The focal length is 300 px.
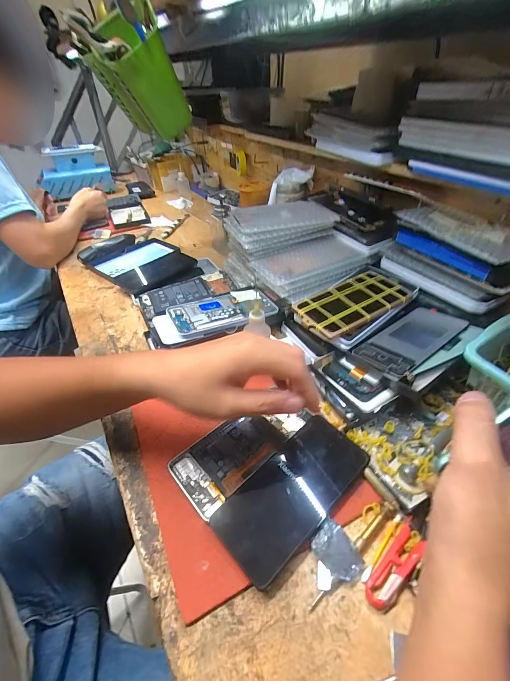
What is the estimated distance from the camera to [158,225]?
2.732 ft

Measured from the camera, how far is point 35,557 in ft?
1.26

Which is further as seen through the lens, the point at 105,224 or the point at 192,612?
the point at 105,224

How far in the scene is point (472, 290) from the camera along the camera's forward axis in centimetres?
39.9

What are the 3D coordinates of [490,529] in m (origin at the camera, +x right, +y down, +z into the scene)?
(0.130, 0.104, 0.166)

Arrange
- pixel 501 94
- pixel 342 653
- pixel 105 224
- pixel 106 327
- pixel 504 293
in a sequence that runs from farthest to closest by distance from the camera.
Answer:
pixel 105 224 > pixel 106 327 > pixel 504 293 > pixel 501 94 > pixel 342 653

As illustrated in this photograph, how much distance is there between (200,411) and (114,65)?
0.41m

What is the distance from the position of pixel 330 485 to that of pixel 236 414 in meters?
0.12

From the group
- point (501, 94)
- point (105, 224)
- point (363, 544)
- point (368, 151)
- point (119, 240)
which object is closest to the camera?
point (363, 544)

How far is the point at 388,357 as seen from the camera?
0.36m

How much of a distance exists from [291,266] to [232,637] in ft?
1.36

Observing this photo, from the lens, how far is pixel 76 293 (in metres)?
0.57

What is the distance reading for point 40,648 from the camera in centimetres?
31.8

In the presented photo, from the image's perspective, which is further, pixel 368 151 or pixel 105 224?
pixel 105 224

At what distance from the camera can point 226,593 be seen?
0.24 m

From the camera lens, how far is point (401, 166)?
443mm

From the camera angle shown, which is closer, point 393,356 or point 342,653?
point 342,653

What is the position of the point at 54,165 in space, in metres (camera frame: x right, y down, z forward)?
(-0.619, -0.541, 0.933)

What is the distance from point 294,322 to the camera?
442mm

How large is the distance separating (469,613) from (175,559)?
0.21 m

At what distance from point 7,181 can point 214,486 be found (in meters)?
0.68

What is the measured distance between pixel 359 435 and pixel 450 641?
0.622 feet

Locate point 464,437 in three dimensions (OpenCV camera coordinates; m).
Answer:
(0.132, 0.061, 0.190)
